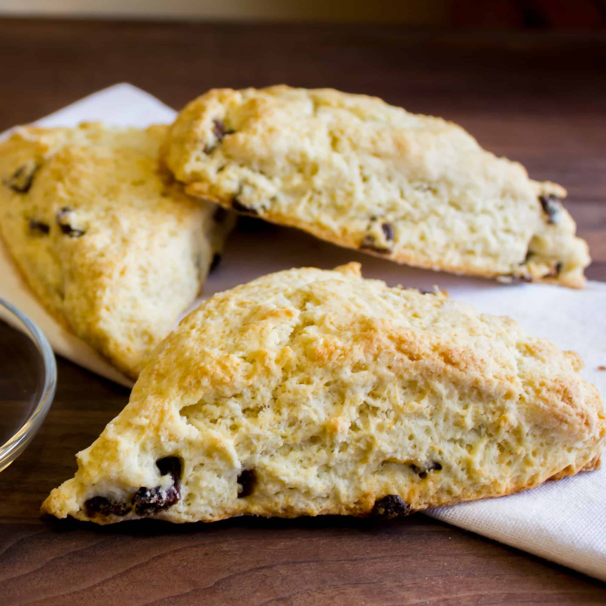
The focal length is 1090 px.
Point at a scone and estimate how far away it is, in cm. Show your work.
Position in the image: (374, 183)
Edge pixels: (174, 125), (586, 246)
Size in the image = √((586 − 174)² + (246 − 125)²) = 429 px
True size ≈ 10.5 cm
Depth = focal length × true size ÷ size in the image = 1090 × 10.5 ÷ 429 = 26.7 cm
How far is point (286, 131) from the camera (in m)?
0.260
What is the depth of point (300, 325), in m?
0.221
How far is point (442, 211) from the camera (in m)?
0.268
